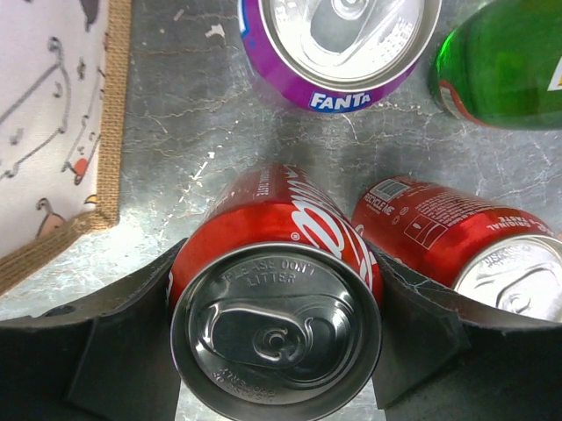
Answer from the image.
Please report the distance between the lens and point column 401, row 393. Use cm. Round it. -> 9
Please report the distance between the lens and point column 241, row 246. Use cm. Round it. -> 8
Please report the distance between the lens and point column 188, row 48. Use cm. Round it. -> 20
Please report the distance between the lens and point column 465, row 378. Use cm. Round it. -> 6
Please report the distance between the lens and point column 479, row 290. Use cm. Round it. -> 12
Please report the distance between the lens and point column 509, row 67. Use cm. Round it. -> 14
